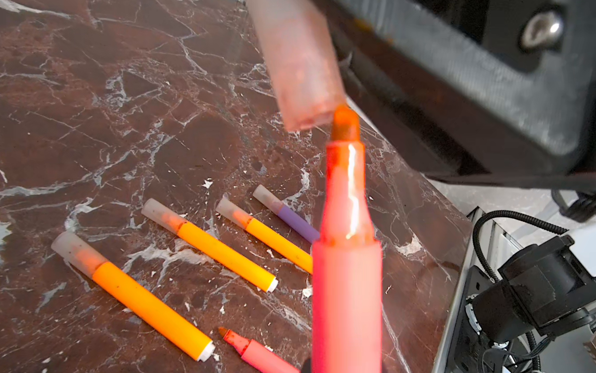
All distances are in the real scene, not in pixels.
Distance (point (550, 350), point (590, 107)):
536 mm
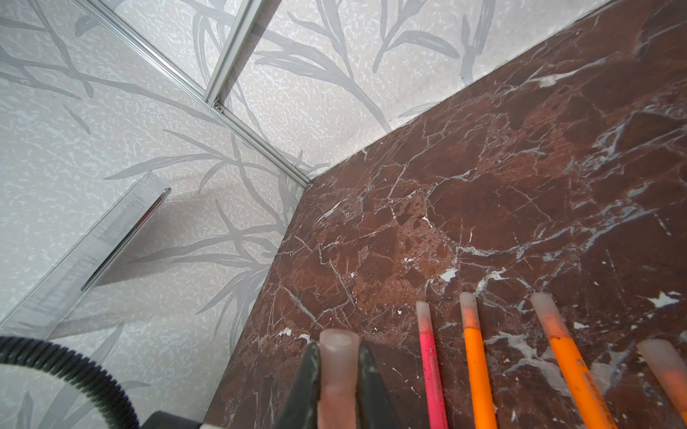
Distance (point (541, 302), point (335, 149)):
646 mm
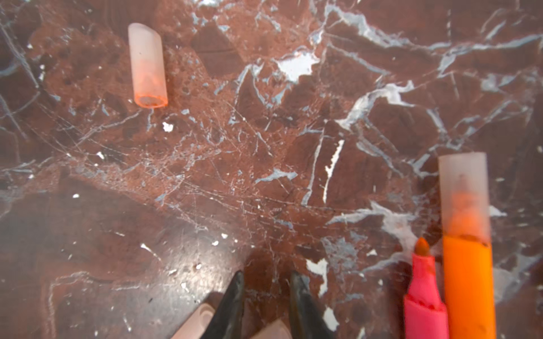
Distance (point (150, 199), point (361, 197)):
113 mm
